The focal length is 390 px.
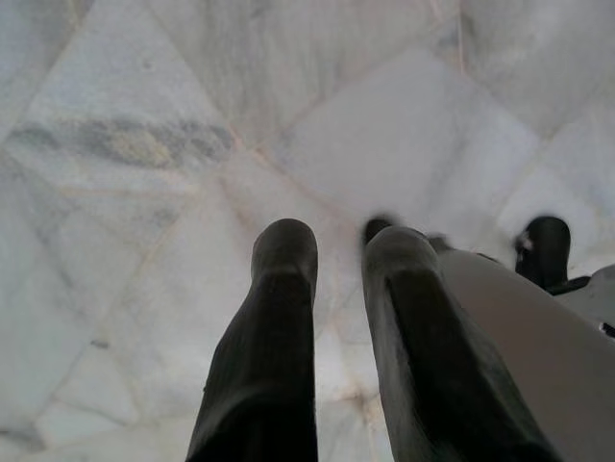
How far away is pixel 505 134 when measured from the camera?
0.593m

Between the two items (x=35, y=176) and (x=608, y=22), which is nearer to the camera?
(x=608, y=22)

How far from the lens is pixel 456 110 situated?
0.594 metres

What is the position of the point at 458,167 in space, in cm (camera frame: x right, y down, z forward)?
(23.6, -9.4, 60.1)

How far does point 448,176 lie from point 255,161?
304 mm

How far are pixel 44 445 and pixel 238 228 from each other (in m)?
0.541

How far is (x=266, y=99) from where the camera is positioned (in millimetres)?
613

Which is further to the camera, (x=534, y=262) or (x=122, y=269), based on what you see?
(x=122, y=269)

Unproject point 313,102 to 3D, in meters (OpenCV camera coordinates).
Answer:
(0.011, -0.197, 0.608)

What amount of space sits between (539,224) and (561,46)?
0.268 metres

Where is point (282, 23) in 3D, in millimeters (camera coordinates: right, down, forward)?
(-38, -317, 602)

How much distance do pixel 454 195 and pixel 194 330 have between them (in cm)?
47.8

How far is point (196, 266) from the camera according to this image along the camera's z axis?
647 mm

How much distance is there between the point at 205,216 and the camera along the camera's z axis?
2.091 feet

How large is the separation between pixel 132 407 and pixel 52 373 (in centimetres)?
15.5

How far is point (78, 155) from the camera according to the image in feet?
2.127

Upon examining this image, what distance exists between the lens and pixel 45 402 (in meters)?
0.698

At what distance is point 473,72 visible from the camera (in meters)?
0.589

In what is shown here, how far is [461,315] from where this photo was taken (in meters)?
0.069

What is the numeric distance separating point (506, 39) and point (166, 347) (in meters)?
0.735
